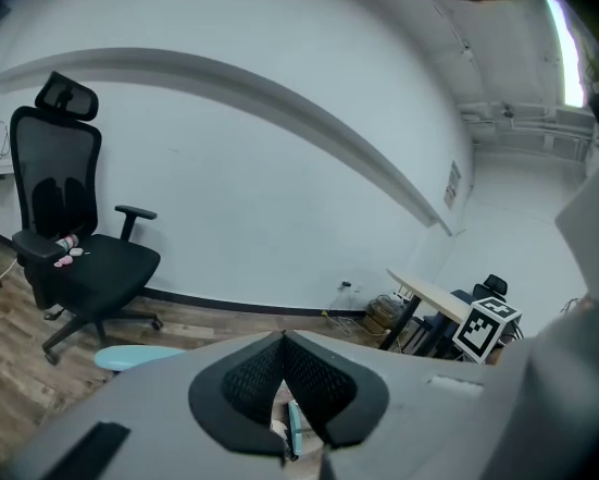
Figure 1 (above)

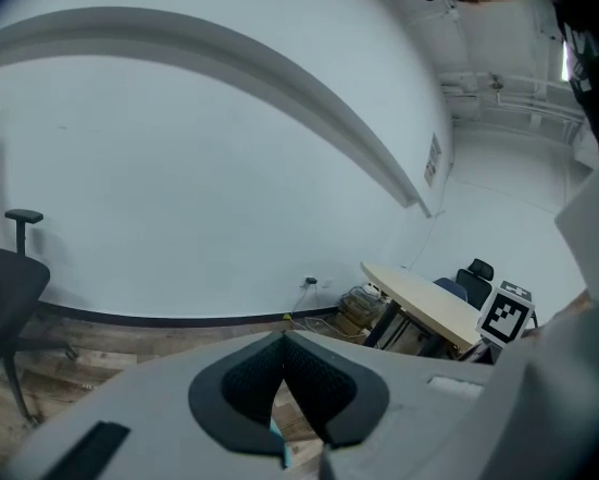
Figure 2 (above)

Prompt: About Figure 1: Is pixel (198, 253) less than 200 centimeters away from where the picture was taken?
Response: yes

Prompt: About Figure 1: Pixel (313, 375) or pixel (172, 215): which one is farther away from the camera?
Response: pixel (172, 215)

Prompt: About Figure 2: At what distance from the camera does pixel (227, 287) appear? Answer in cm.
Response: 88.3

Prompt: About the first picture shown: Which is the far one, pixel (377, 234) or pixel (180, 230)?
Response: pixel (377, 234)

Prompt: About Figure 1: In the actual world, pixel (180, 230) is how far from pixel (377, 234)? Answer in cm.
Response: 161.2

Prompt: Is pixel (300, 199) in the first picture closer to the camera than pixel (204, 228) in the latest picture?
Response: no

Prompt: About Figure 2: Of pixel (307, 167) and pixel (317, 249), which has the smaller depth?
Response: pixel (307, 167)

